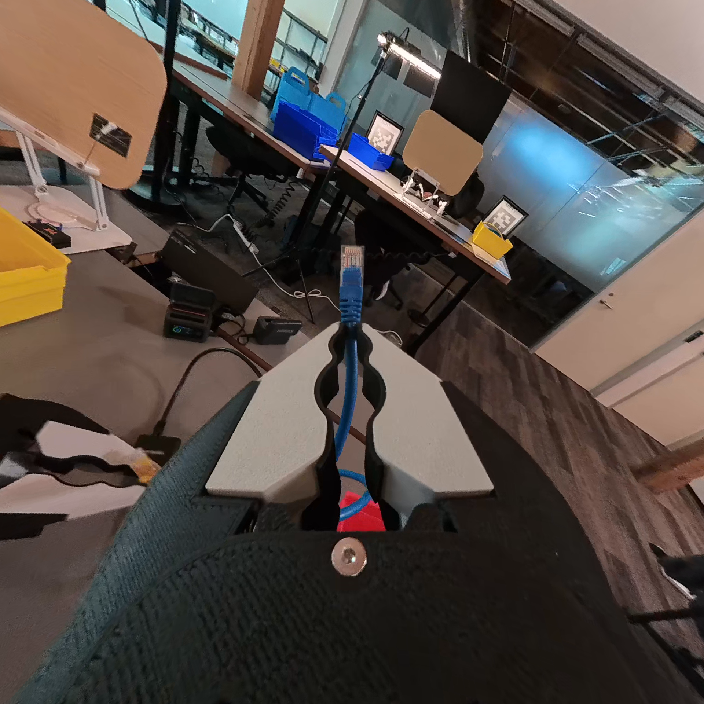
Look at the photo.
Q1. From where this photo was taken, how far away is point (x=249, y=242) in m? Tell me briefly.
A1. It's 2.03 meters away.

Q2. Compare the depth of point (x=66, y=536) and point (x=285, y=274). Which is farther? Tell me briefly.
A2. Point (x=285, y=274) sits farther back.

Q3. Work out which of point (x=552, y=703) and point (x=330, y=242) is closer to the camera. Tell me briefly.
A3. Point (x=552, y=703) sits closer.

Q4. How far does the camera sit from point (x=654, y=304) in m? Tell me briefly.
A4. I'd say 3.16 meters.

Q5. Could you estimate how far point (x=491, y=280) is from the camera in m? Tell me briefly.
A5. I'd estimate 3.70 meters.

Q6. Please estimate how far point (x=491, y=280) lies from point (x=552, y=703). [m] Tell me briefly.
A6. I'd say 4.16 meters.

